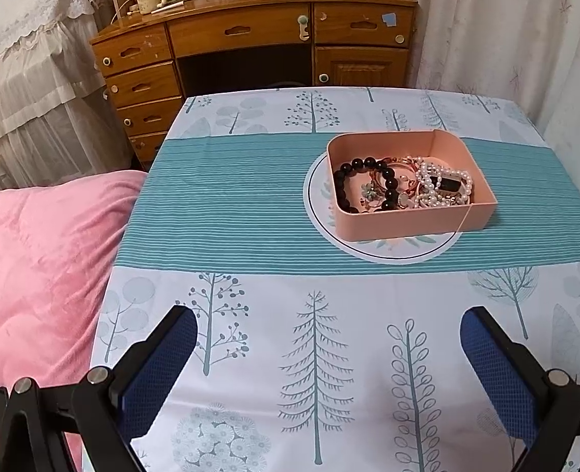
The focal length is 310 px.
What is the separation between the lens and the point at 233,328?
0.285 m

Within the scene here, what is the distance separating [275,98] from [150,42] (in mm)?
743

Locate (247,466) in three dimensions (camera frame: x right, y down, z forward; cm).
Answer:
(-4.2, 19.3, 21.0)

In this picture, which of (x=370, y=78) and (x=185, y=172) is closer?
(x=185, y=172)

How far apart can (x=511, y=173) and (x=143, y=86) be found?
1210 mm

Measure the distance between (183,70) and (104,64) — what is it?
334mm

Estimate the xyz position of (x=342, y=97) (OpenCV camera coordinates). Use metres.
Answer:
(0.087, -0.236, 0.493)

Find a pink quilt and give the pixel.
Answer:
[6, 283]

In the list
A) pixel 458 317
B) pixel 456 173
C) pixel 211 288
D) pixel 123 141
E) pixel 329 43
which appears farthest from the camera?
pixel 123 141

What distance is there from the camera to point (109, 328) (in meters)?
0.292

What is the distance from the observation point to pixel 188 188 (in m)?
0.396

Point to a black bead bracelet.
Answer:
(358, 173)

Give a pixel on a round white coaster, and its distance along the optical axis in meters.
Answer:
(378, 250), 0.318 meters

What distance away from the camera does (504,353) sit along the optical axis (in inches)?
2.82

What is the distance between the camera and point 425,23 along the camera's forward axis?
754 mm

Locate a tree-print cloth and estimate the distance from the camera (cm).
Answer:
[327, 385], 24.7 cm

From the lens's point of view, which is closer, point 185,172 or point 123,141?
point 185,172

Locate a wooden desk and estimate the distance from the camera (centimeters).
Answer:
(251,38), 88.6 centimeters

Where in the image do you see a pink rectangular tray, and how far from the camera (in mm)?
[429,224], 307 mm

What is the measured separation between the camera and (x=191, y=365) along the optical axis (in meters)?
0.266

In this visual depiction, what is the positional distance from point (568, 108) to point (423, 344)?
45.2 cm

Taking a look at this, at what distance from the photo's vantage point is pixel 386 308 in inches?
11.05

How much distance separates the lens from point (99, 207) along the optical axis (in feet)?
1.852
